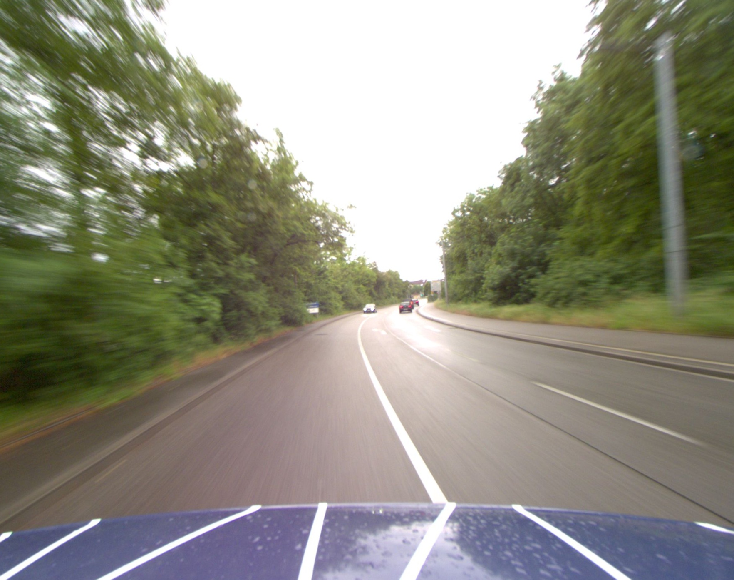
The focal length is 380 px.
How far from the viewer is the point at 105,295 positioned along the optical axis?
591 centimetres

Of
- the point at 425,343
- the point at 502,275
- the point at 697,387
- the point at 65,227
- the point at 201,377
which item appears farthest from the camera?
the point at 502,275

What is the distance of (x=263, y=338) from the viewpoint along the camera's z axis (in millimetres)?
17533

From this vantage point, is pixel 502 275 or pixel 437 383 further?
pixel 502 275

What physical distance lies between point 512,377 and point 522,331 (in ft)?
35.9

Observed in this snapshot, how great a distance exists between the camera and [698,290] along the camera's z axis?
15385 millimetres

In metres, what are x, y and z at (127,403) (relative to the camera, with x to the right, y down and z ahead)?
(-4.17, 1.95, 6.00)

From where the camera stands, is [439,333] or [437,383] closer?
[437,383]

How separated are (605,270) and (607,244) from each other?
3.48 metres

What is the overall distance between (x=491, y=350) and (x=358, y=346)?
5.90m

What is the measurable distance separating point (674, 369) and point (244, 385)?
9203 millimetres

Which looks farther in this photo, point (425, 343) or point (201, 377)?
point (425, 343)

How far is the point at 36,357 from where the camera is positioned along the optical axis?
458cm

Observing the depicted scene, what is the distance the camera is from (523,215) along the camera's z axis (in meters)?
31.0

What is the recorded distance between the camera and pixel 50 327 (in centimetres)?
468

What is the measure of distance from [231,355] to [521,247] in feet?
77.9

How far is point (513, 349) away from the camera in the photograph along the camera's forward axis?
45.7 ft

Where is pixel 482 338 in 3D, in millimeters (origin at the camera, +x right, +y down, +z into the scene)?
(5262, 2325, 18345)

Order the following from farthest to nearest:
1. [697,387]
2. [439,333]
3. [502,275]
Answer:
[502,275] → [439,333] → [697,387]

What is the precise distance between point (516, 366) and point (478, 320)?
18.5 metres

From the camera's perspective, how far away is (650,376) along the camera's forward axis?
866cm

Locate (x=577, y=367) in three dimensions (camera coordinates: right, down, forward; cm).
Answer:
(508, 195, 989)

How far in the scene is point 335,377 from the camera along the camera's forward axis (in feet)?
29.7
